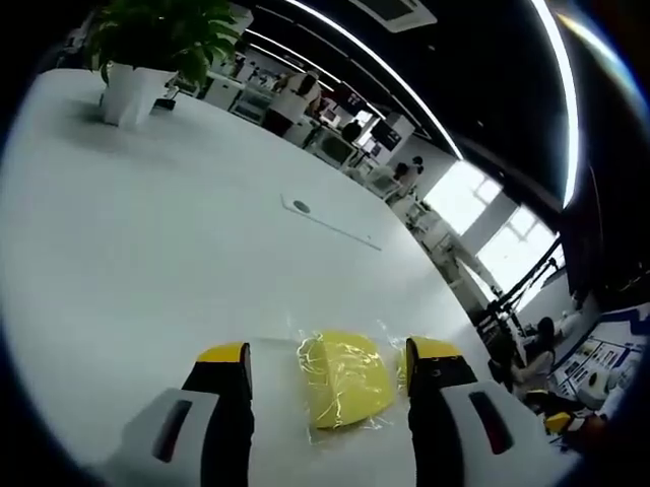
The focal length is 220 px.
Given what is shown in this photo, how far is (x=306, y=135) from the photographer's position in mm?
2844

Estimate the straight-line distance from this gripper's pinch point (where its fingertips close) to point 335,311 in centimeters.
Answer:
15.5

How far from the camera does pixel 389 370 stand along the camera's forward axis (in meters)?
0.243

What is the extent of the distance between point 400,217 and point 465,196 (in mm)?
2002

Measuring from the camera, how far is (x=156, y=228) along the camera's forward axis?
180 mm

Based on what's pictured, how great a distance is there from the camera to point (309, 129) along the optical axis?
280.3 cm

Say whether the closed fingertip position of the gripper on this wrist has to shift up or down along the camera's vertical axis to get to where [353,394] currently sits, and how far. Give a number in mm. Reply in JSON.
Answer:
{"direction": "down", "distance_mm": 73}

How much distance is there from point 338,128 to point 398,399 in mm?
3555

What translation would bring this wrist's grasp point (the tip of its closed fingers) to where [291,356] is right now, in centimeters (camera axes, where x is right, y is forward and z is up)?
(-3.3, 6.1, -5.8)

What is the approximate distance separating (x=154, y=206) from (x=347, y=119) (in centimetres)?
353.8

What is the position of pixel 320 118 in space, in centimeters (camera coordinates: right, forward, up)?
(-13.1, 293.2, 195.8)

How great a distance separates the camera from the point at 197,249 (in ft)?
0.668

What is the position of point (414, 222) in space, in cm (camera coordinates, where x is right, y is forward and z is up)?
(189.9, 446.9, 47.5)

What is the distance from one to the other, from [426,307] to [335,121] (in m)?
3.342

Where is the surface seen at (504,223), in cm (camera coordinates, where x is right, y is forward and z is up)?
(394.2, 362.6, 46.0)

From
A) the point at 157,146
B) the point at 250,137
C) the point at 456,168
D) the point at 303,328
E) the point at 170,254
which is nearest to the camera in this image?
the point at 170,254

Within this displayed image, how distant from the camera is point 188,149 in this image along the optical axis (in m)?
0.327

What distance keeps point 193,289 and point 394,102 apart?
6.898m

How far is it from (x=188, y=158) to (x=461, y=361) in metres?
0.442

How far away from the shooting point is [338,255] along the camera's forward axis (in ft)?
1.296

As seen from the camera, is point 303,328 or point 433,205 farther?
point 433,205

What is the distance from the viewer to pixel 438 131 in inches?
187.83

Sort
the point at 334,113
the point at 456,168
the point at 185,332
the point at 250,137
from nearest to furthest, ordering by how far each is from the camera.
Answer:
1. the point at 185,332
2. the point at 250,137
3. the point at 334,113
4. the point at 456,168

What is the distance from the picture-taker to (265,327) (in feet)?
0.633

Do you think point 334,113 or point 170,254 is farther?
point 334,113

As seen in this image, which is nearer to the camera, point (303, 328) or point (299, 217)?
point (303, 328)

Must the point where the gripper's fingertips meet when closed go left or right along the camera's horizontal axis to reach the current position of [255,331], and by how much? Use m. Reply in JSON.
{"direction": "left", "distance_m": 0.067}
